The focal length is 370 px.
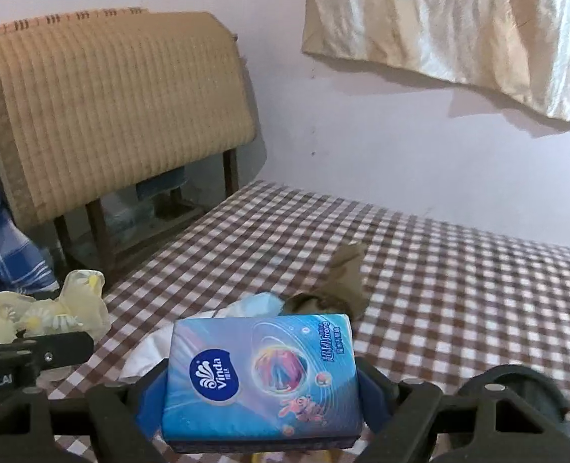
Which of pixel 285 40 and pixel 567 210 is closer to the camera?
pixel 567 210

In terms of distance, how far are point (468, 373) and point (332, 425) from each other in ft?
1.00

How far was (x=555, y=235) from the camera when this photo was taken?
893 millimetres

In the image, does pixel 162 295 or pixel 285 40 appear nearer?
pixel 162 295

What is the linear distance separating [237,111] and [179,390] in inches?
40.40

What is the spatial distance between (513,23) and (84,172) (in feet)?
3.64

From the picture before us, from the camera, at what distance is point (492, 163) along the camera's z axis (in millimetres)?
927

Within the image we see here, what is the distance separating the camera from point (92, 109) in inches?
28.42

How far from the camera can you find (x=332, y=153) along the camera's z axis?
1.16m

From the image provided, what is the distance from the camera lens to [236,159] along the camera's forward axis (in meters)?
1.21

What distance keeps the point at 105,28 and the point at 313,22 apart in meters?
0.57

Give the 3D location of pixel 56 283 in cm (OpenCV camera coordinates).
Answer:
(-47.8, 10.0, 67.4)

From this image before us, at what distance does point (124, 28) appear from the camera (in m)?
0.76

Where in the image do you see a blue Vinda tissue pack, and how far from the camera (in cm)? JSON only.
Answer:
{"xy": [264, 378], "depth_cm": 9.8}

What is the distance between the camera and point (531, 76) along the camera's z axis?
0.76 metres

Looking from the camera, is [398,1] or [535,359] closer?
[535,359]

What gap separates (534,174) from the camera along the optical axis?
872 millimetres

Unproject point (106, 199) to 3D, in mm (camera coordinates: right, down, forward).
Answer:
(-634, -125, 1226)
